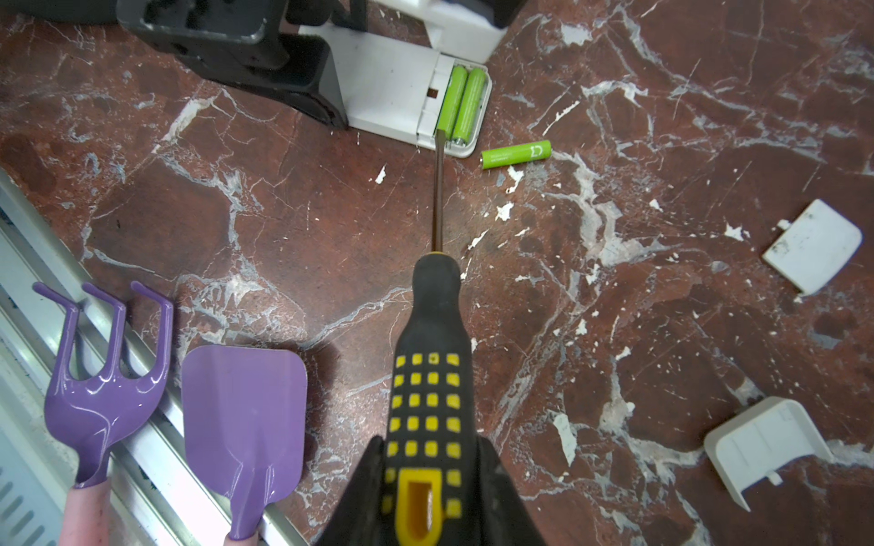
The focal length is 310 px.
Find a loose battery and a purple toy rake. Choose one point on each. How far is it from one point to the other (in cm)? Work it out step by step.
Loose battery: pixel (515, 155), depth ≈ 19.1 cm
Purple toy rake: pixel (101, 378), depth ≈ 18.9 cm
Offset in the image plane ≈ 28.6 cm
Depth offset = 19.1 - 18.9 = 0.2 cm
Total distance = √(offset in the image plane² + depth offset²) = √(28.6² + 0.2²) = 28.6 cm
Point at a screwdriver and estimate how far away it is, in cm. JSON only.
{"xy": [433, 401], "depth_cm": 7.2}
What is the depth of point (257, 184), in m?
0.205
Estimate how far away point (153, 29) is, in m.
0.112
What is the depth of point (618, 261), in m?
0.192
